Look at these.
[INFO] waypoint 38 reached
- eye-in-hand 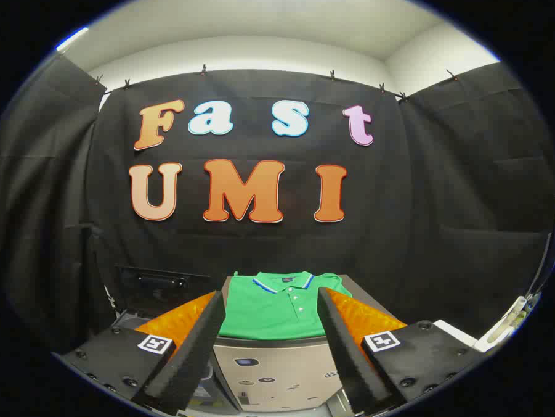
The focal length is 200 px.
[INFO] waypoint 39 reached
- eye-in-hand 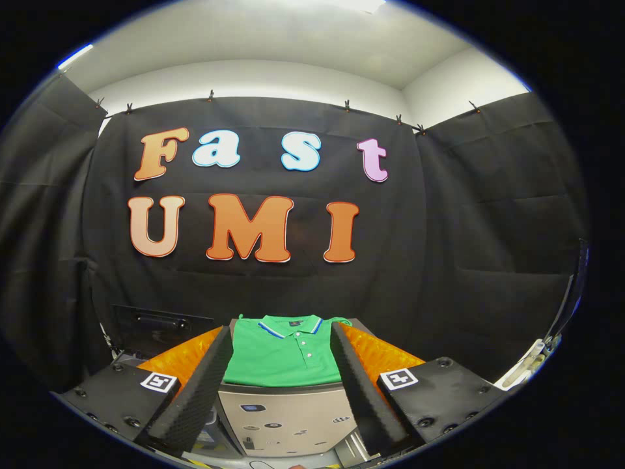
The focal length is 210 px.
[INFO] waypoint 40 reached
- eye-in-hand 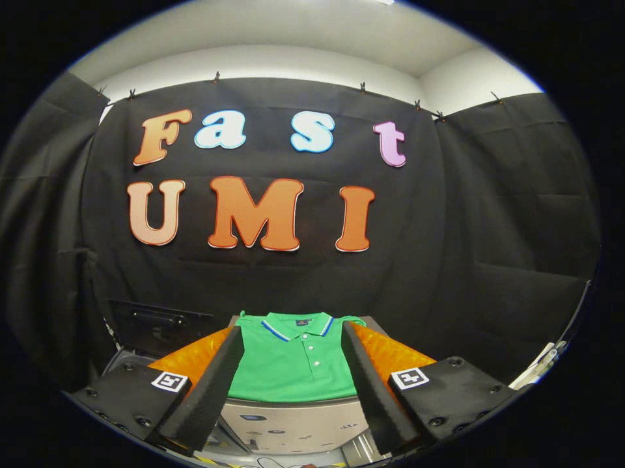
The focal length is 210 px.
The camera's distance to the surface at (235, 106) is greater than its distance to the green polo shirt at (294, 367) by 442 mm.
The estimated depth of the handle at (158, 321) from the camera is 442 mm.
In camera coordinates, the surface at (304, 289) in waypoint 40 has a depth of 892 mm.
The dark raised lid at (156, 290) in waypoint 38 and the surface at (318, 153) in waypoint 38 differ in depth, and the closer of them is the dark raised lid at (156, 290) in waypoint 38.
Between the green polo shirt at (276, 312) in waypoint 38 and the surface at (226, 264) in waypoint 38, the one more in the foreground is the green polo shirt at (276, 312) in waypoint 38.
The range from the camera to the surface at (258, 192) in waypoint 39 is 906 mm.
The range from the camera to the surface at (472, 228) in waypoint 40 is 918 mm.
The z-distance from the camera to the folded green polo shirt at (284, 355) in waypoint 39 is 388 mm.
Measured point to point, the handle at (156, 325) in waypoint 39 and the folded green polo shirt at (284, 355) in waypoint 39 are 448 mm apart.
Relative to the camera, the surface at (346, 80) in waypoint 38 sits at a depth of 1001 mm.
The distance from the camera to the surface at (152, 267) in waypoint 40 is 728 mm.
